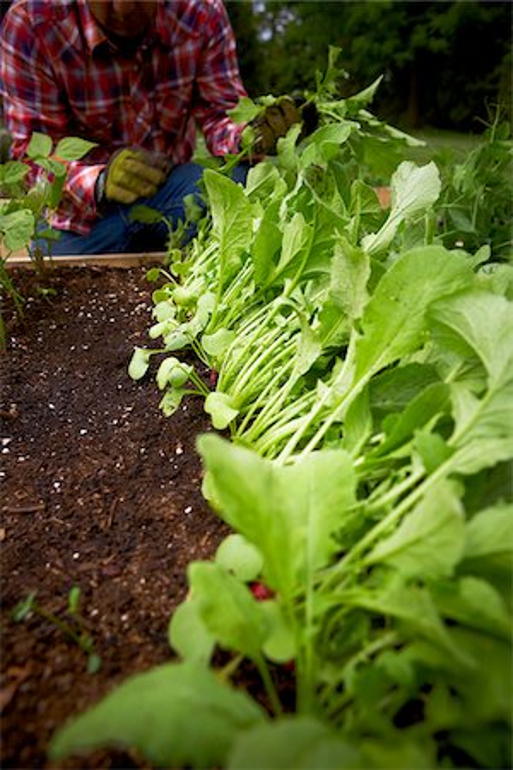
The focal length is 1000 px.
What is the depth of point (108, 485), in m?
0.95
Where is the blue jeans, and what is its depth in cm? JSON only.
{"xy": [135, 231], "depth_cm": 164.2}
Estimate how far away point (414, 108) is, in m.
1.42
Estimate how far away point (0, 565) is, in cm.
85.7
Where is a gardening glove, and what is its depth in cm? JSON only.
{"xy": [132, 175], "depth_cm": 151.8}
